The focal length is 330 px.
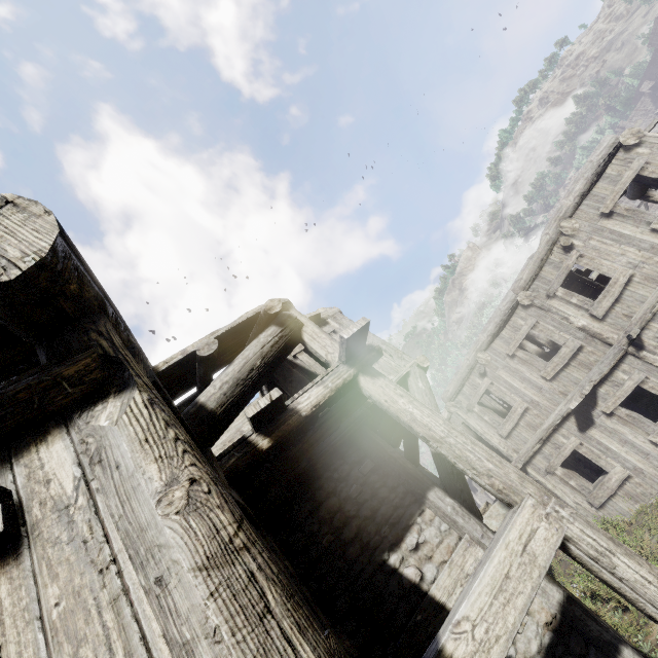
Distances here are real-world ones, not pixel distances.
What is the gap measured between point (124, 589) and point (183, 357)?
12.1 ft

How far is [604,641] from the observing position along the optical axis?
4.31 m

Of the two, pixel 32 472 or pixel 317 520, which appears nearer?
pixel 32 472

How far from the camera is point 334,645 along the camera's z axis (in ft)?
4.76

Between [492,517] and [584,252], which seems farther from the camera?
[492,517]

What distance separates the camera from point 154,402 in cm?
171

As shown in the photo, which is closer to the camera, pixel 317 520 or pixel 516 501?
pixel 516 501

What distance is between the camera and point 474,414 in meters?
11.2

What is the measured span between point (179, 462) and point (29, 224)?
134 centimetres

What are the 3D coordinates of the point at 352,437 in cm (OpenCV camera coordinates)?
(45, 210, 637)

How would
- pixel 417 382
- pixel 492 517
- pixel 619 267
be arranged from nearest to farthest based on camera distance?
pixel 417 382 → pixel 619 267 → pixel 492 517

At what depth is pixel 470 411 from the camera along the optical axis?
1132cm

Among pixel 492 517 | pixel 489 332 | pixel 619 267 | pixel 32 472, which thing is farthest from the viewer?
pixel 492 517

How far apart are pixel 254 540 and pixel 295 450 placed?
12.2 ft

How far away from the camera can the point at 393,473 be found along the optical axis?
232 inches

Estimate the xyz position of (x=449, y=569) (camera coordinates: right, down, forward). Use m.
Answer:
(1.79, 3.55, 4.87)

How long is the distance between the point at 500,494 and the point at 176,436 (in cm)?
365

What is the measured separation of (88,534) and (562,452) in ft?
38.2

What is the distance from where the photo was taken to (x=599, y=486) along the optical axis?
9055 mm

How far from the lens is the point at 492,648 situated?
2713 millimetres

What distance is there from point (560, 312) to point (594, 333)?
965 millimetres

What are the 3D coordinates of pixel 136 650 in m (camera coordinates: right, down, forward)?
(-0.61, 1.01, 1.04)

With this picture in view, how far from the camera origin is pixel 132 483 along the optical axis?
4.32 feet
